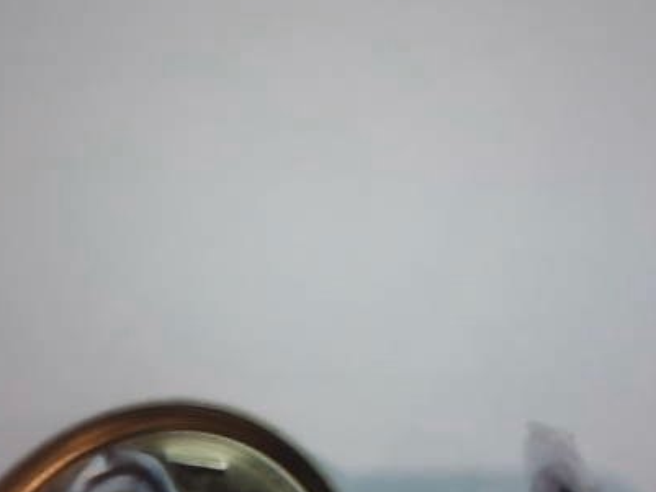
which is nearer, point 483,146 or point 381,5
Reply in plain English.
Point 483,146 is nearer the lens.
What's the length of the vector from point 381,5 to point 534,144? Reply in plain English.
0.058 m
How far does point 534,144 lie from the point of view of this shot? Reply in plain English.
About 0.162 m from the camera.
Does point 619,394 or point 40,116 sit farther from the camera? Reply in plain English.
Point 40,116, it's more distant.
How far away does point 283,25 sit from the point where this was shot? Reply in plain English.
Approximately 0.191 m.
